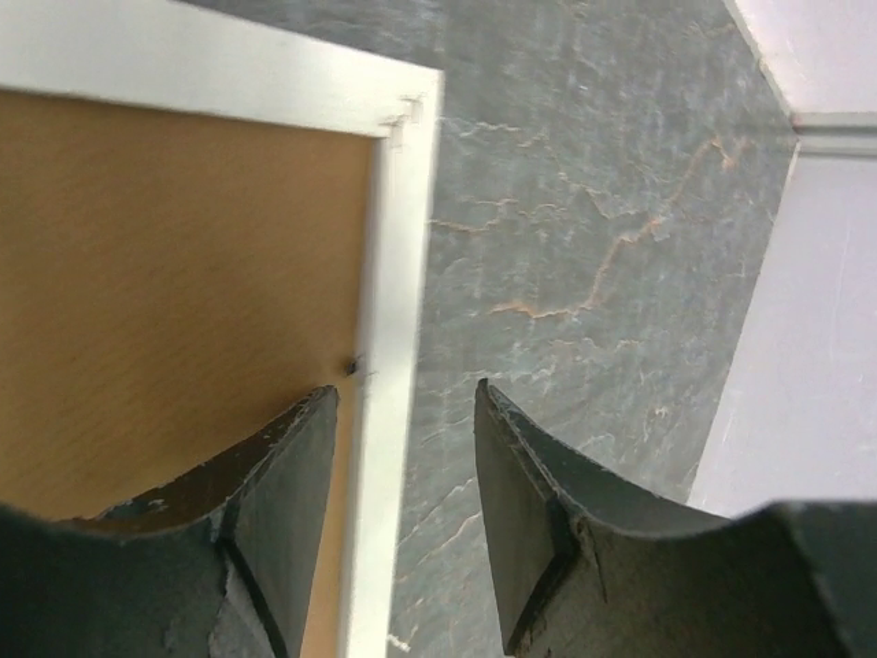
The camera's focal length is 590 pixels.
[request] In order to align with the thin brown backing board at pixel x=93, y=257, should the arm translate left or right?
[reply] left
